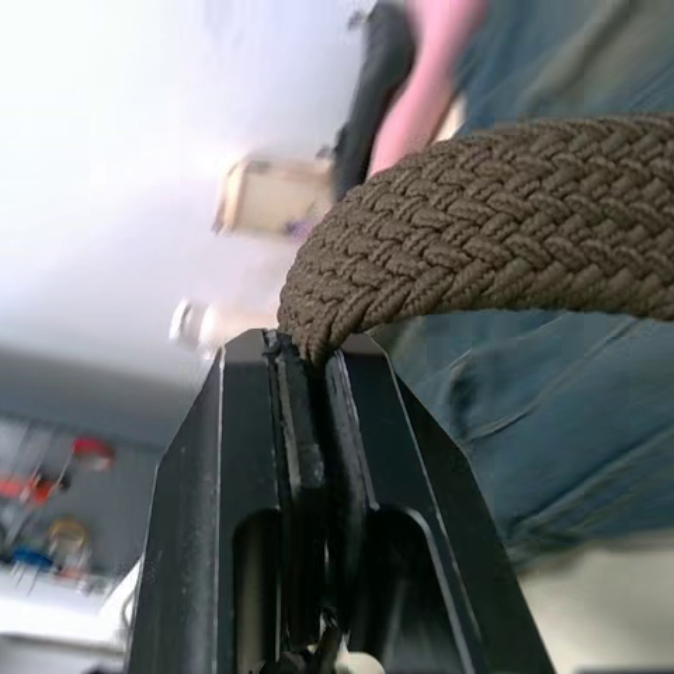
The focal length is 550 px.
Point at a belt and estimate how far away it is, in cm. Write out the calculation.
Position in the image: (521, 212)
Edges: (490, 131), (508, 307)
Apparent size = sqrt((508 - 490)^2 + (307 - 131)^2) = 177 px
Real size ≈ 2.3 cm
Depth = focal length * real size / apparent size = 550 * 2.3 / 177 = 7.1 cm
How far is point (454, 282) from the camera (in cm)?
6.9
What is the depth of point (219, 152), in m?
0.75
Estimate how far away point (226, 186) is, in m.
0.77
